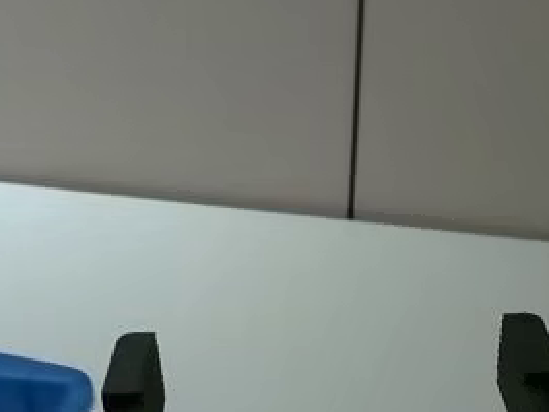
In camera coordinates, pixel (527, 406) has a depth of 15.8 centimetres.
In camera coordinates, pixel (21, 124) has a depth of 58.4 centimetres.
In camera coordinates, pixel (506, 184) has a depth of 53.9 centimetres.
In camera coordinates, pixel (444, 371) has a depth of 45.1 centimetres.
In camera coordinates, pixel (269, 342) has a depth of 47.0 centimetres.
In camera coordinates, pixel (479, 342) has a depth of 46.9 centimetres.
